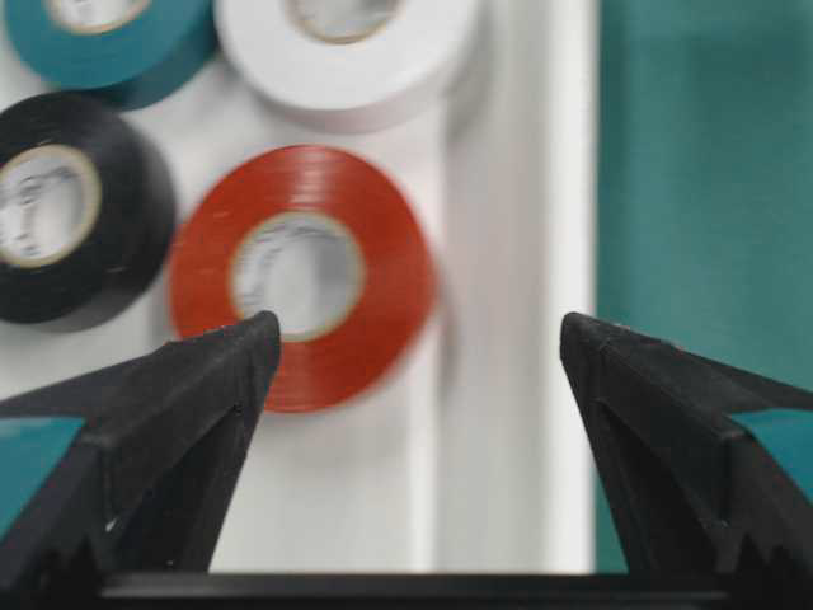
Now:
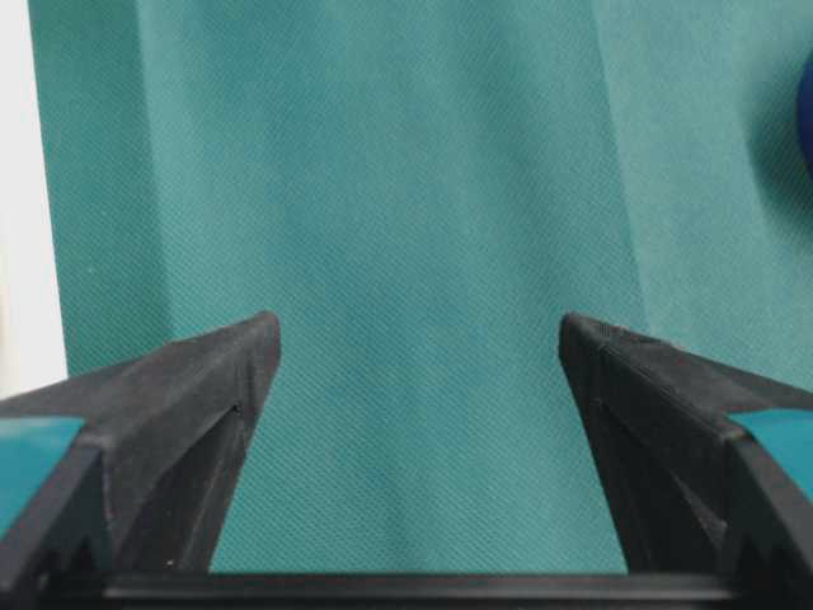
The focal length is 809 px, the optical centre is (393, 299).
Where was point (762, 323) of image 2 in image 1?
out of view
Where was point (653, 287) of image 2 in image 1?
out of view
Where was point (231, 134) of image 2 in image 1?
[707, 205]
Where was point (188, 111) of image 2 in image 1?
[665, 177]
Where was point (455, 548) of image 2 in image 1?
out of view
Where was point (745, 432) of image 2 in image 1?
on the gripper
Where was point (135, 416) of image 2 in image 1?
on the gripper
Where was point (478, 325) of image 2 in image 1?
out of view
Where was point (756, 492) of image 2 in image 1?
on the gripper
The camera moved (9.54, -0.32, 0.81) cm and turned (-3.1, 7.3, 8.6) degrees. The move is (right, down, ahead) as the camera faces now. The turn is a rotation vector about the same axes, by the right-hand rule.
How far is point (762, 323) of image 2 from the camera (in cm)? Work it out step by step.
Match in image 1: out of view, so can't triangulate
Depth ≈ 20.7 cm
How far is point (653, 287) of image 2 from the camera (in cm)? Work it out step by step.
Match in image 1: out of view, so can't triangulate
Depth ≈ 21.0 cm
